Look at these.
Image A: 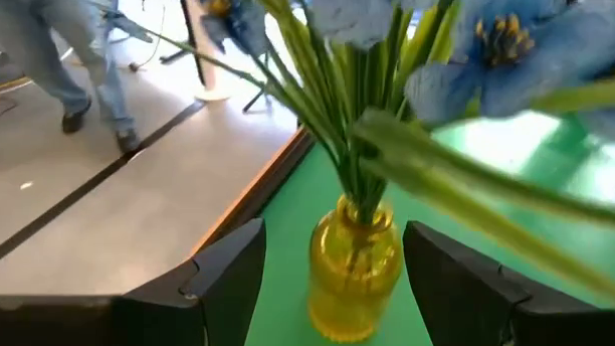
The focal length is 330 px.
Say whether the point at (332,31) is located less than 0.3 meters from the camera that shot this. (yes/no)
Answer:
Yes
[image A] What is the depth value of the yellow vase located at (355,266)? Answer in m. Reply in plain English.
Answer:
Judging by eye, the yellow vase located at (355,266) is 0.201 meters from the camera.
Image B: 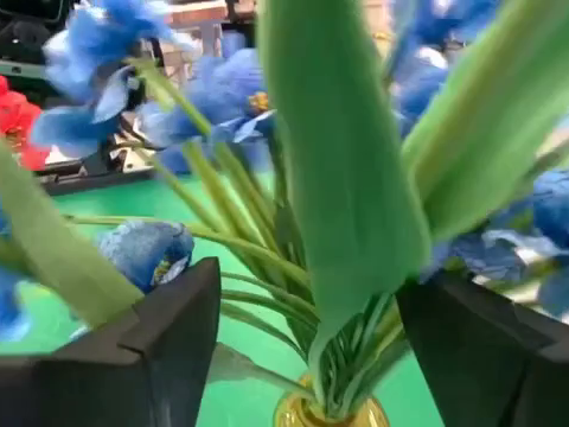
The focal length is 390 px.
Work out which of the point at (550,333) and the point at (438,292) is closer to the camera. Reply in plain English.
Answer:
Between the point at (550,333) and the point at (438,292), the one that comes first in depth is the point at (550,333).
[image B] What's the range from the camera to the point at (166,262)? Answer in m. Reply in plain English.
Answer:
The camera sees the point at (166,262) at a depth of 0.095 meters.
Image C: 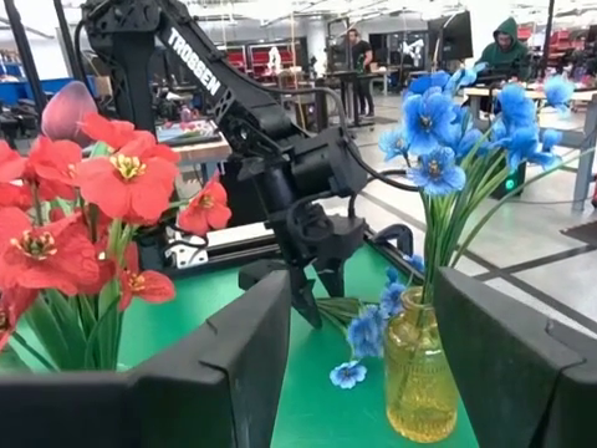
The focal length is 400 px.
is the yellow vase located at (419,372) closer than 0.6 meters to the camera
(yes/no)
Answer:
Yes
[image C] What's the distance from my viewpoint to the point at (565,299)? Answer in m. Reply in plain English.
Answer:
Judging by eye, the point at (565,299) is 2.034 meters from the camera.
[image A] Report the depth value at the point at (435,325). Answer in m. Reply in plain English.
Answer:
The distance between the camera and the point at (435,325) comes out to 0.084 meters.
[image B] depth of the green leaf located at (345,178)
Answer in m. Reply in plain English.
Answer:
The image puts the green leaf located at (345,178) at a depth of 0.082 meters.
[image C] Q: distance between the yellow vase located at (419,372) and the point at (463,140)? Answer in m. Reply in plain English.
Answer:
The actual distance between the yellow vase located at (419,372) and the point at (463,140) is close to 0.190 meters.
